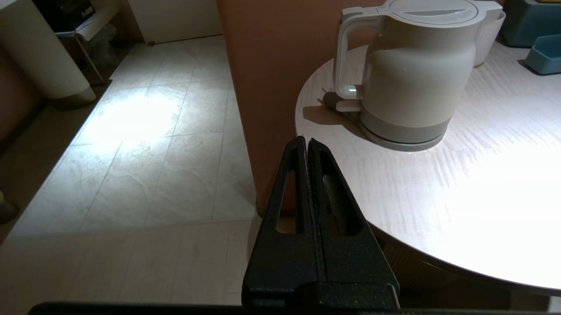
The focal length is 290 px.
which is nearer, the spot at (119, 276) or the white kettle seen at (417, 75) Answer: the white kettle seen at (417, 75)
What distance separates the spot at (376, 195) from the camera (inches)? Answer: 15.1 inches
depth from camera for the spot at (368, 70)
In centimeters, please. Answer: 39.4 centimeters
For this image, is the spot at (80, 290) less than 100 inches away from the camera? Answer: yes
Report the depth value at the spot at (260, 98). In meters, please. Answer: 0.813 meters
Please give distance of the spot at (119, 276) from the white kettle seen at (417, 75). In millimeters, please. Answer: 1241 millimeters
